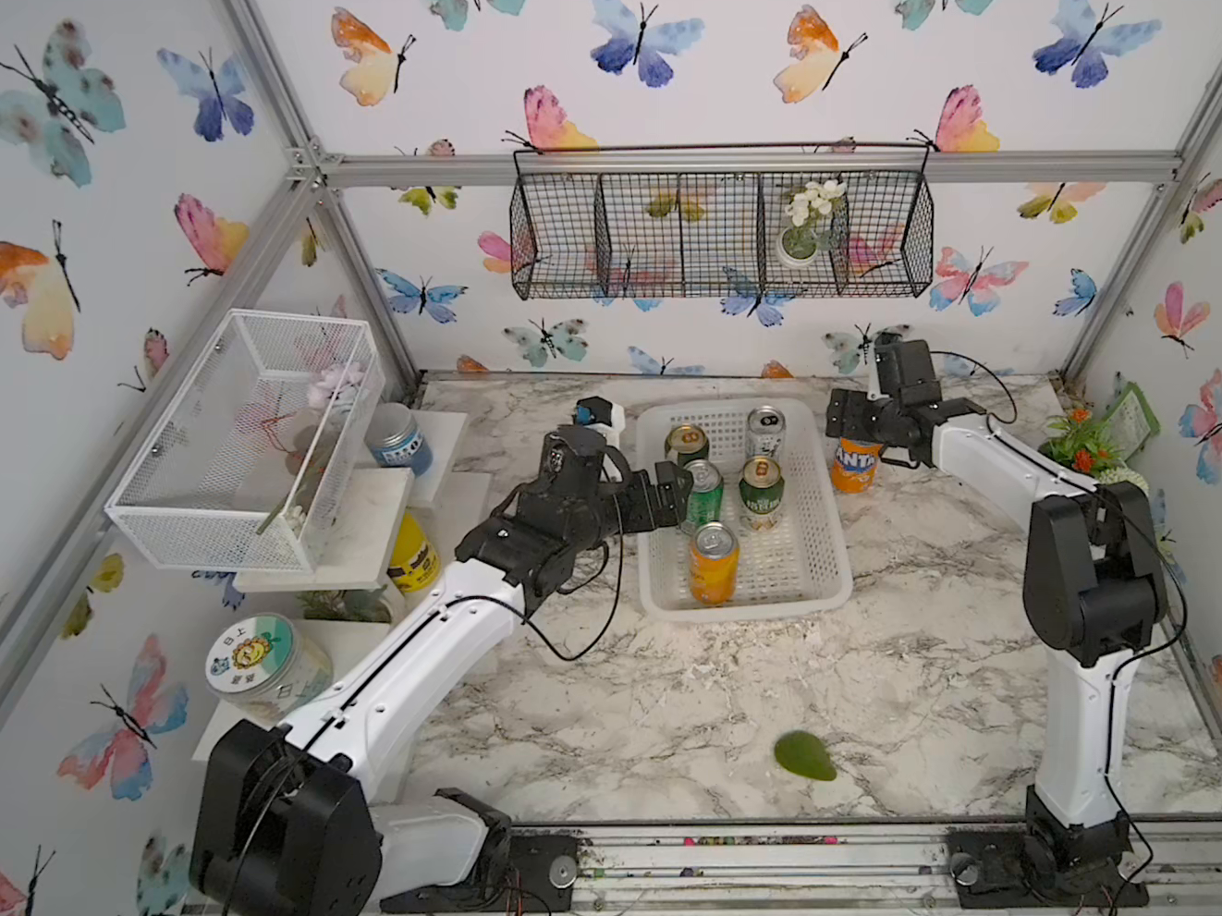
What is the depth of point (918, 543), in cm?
102.1
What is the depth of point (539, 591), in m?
0.58
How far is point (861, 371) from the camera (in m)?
1.24
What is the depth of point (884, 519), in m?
1.05
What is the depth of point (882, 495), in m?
1.07
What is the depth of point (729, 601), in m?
0.96
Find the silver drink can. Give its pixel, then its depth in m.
(765, 424), 0.975 m
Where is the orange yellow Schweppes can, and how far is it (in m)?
(714, 548), 0.886 m
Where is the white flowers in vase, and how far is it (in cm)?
(798, 244), 97.6 cm
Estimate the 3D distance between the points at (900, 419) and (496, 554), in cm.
46.2
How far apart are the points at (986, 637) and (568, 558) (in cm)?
61.4
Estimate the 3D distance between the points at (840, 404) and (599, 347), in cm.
47.7
